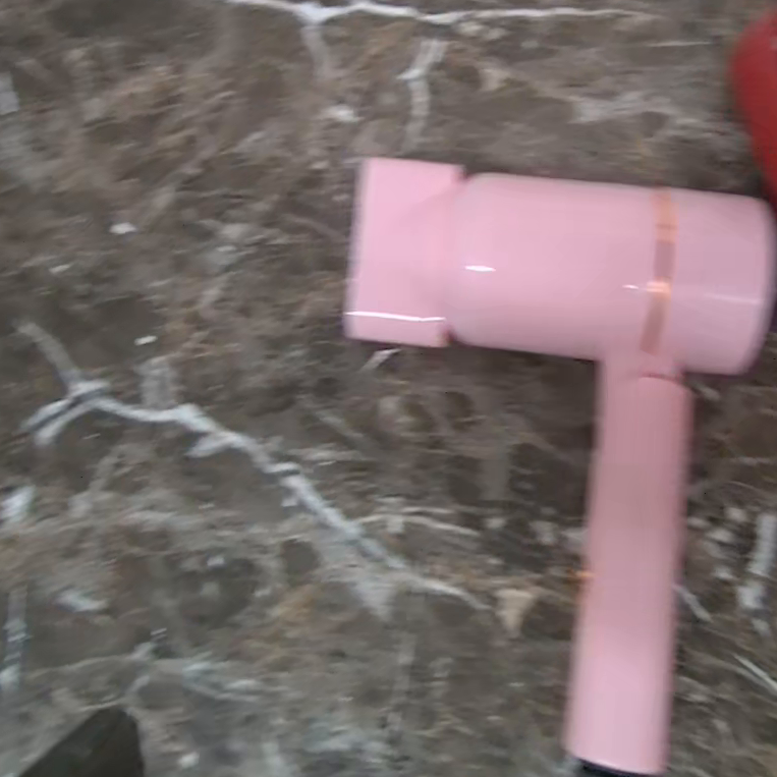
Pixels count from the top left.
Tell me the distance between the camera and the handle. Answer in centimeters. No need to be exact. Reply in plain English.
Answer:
Somewhere near 24 centimeters.
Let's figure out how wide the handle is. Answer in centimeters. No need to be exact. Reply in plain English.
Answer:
Looks like 3 centimeters.
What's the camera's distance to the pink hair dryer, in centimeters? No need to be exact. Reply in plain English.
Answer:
The camera is 25 centimeters from the pink hair dryer.
